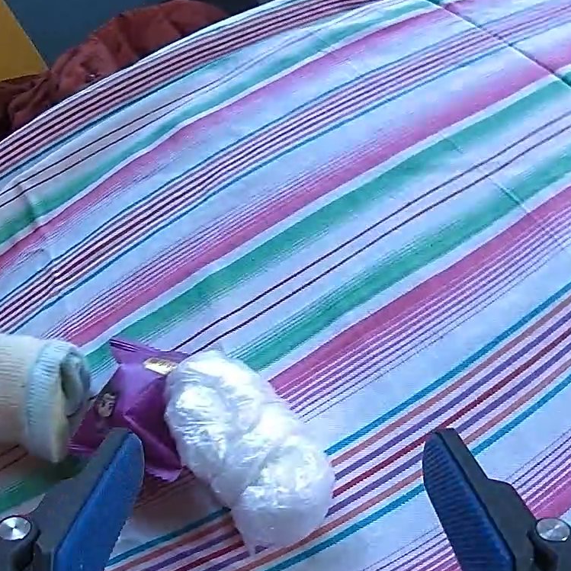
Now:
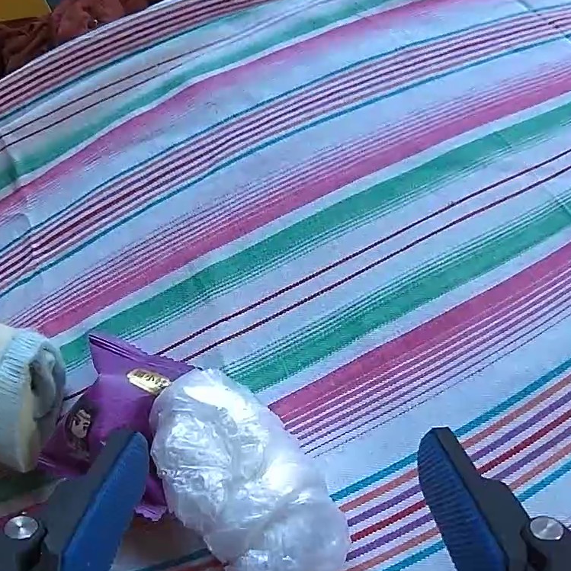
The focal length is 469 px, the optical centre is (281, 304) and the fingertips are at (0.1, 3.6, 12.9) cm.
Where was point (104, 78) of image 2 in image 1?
[106, 127]
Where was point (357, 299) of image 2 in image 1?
[332, 289]
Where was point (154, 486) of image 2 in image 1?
[170, 453]
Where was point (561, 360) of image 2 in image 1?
[514, 321]
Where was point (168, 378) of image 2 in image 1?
[178, 363]
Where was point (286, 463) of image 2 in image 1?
[277, 417]
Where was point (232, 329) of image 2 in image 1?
[230, 325]
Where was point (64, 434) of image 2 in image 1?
[92, 418]
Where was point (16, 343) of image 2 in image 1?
[47, 349]
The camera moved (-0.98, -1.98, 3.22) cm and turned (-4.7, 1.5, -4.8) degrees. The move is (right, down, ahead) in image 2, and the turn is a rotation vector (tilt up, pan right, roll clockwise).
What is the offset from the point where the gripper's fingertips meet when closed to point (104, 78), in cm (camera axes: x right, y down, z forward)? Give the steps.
In image 1: (106, 127)
Lens distortion: too large to triangulate
Depth by eye: about 25.7 cm
Right of the camera: about -11.3 cm
Down from the camera: about -14.3 cm
From the fingertips = (right, down, depth) - fingertips = (-11.3, -14.3, 25.7) - (0.1, 3.6, 12.9) = (-11.4, -17.9, 12.8) cm
Would closing now pinch that exact spot? no
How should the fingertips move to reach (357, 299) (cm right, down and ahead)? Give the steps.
In image 1: (332, 289)
Lens distortion: small
Corrected for the turn = (332, 289) rotated by (4.7, -1.5, 4.8) degrees = (323, 254)
Shift in y = 254 - 299 = -45 px
Pixels from centre = 254 - 304 = -50 px
Depth = (focal length * move down - pixels from centre * move ahead) / shift = (469 * (-1.98) - (-50) * 3.22) / (-45) = (-928.62 - (-161)) / (-45) = -767.62 / (-45) = 17.1 cm
Right of the camera = (x - centre x) * depth / focal length = (357 - 281) * 17.1 / 469 = 2.8 cm
Down from the camera = (y - centre y) * depth / focal length = (299 - 304) * 17.1 / 469 = -0.2 cm
From the fingertips = (right, down, depth) - fingertips = (2.8, -0.2, 17.1) - (0.1, 3.6, 12.9) = (2.7, -3.8, 4.2) cm
Would closing now pinch that exact spot? no
